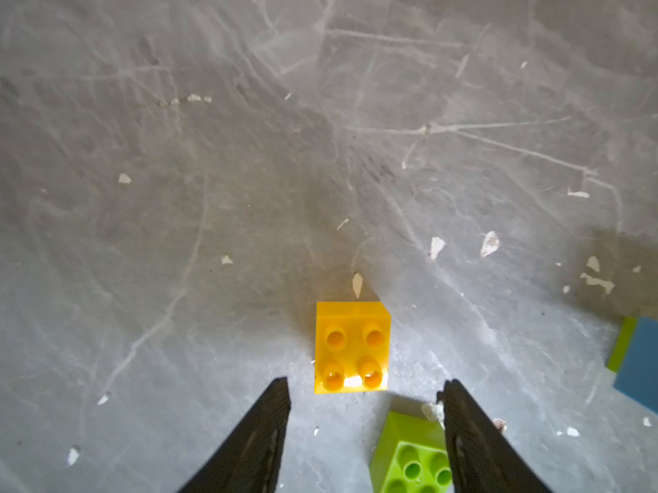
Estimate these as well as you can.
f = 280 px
**Tell the distance of the fingers tips to the yellow square near (352,324). I need it in centimeters.**
About 2.6 centimetres

**Please estimate the fingertips' distance from the lime green lego near (629,324). I need it in centimeters.**
About 16.9 centimetres

